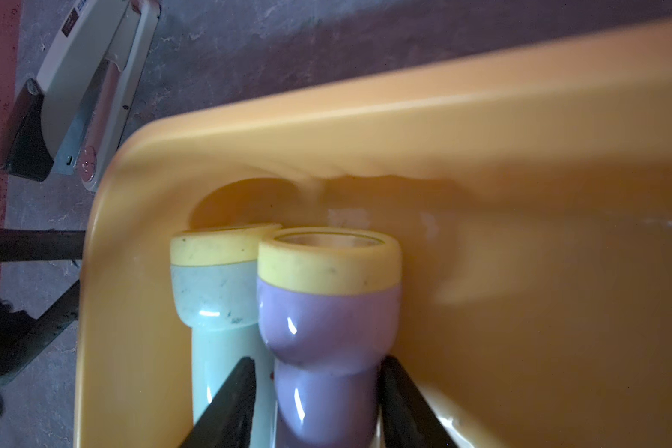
The move that takes the tool tip to the orange-yellow tray @ column 570, row 324, in its own frame, is 7 cm right, 3 cm up and 0 cm back.
The fingertips will meet the stapler @ column 70, row 109 after a gripper-frame move of 17 cm left, 6 cm up and 15 cm forward.
